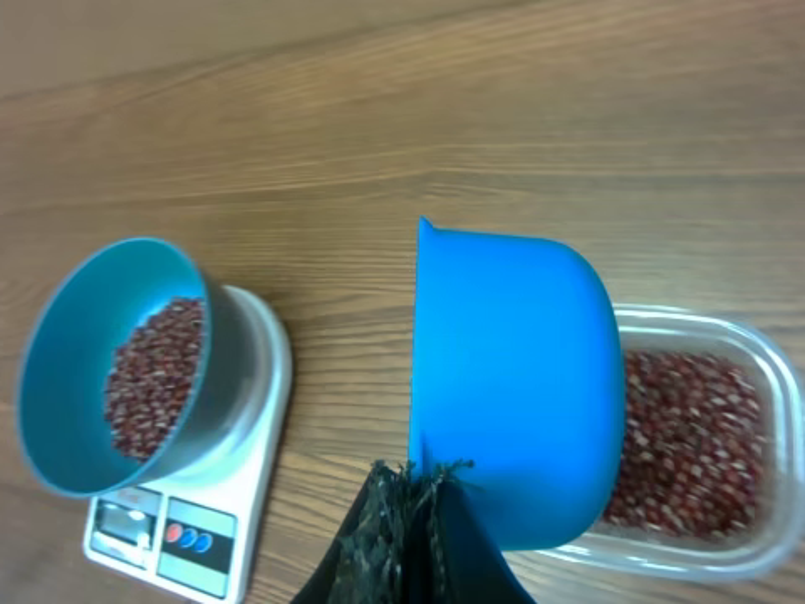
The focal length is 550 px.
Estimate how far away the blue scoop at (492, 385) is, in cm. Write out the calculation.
True size: about 4.3 cm
Edge pixels: (413, 382), (623, 391)
Apparent size = sqrt((623 - 413)^2 + (391 - 382)^2) = 210 px
Distance from the camera = focal length * true size / apparent size = 550 * 4.3 / 210 = 11.3 cm
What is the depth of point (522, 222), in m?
0.383
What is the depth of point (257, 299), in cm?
42.3
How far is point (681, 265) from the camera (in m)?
0.334
